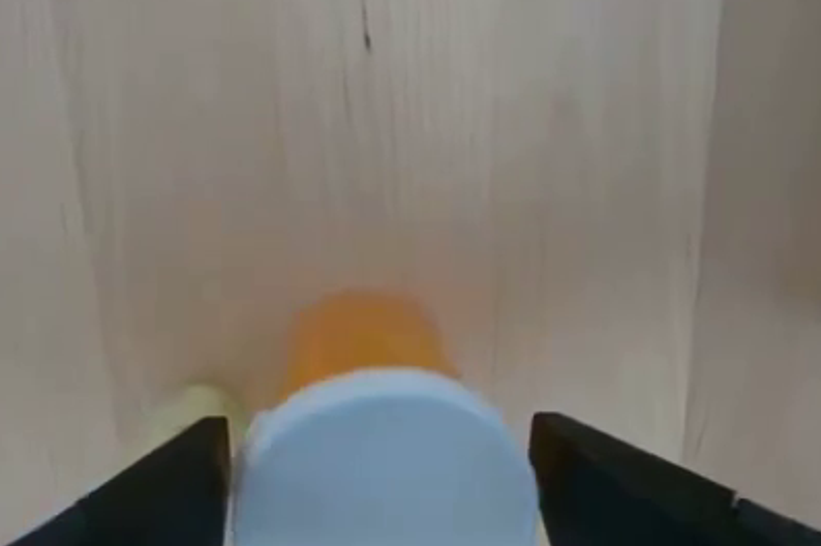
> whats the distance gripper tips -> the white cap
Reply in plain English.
The white cap lies roughly 1.9 centimetres from the fingertips.
